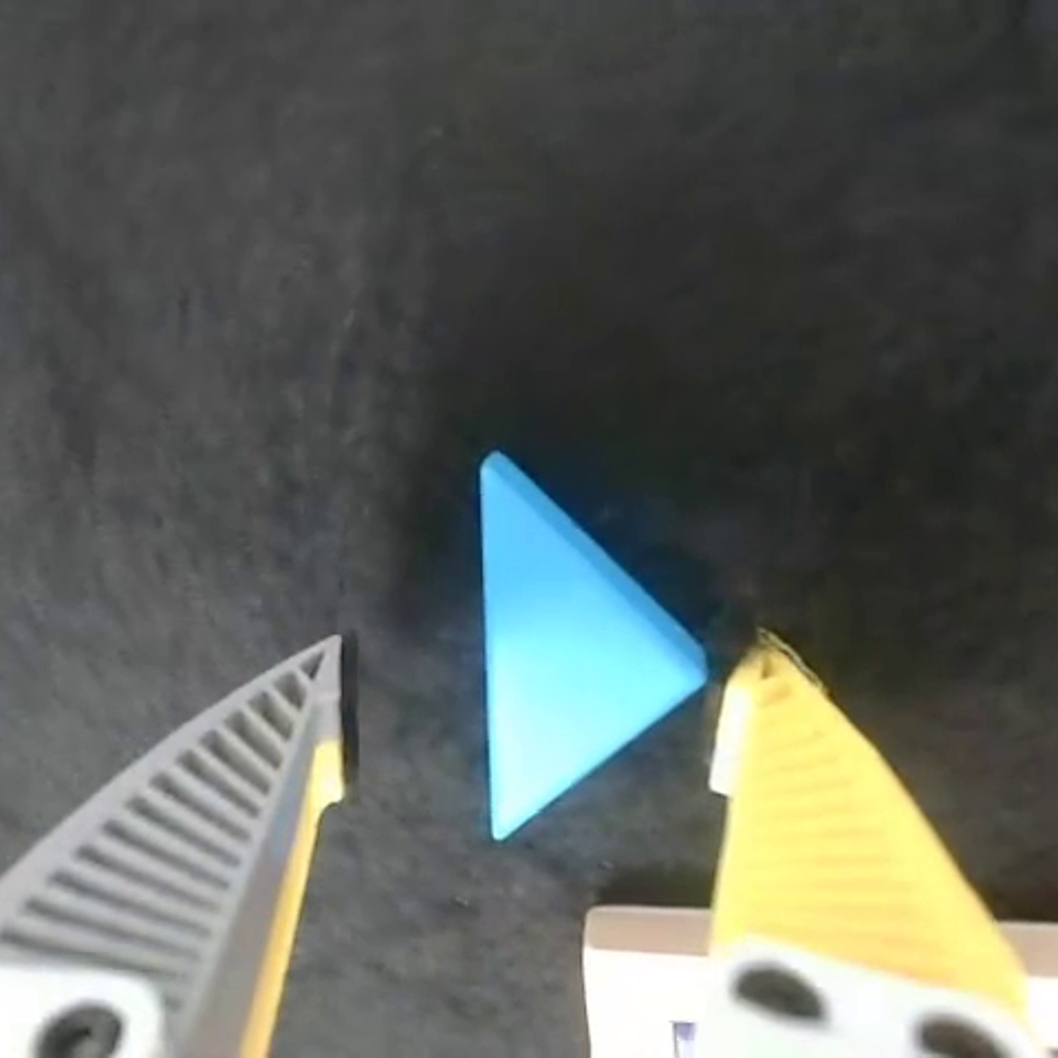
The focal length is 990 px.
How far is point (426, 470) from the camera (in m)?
0.125
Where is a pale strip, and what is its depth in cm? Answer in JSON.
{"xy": [649, 937], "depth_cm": 13.8}
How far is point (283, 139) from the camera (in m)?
0.116
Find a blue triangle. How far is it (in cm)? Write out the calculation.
Position in the image: (571, 640)
Edge pixels: (484, 645), (700, 639)
Span in pixels = sqrt((700 - 484)^2 + (645 - 639)^2) = 216 px
Actual span: about 2.6 cm
Distance = focal length * actual span / span in pixels = 990 * 2.6 / 216 = 11.9 cm
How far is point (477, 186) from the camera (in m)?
0.112
